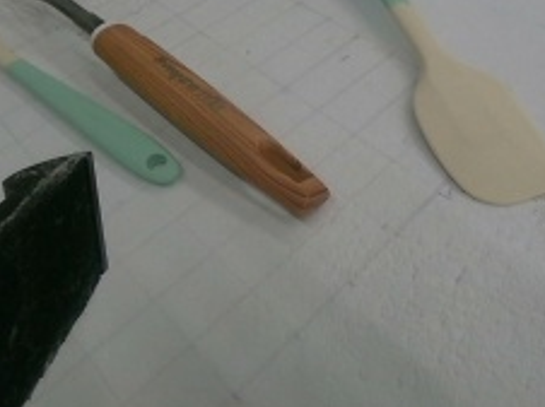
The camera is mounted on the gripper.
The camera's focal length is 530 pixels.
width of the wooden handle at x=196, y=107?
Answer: 1.9 cm
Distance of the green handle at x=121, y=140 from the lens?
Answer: 20.3 cm
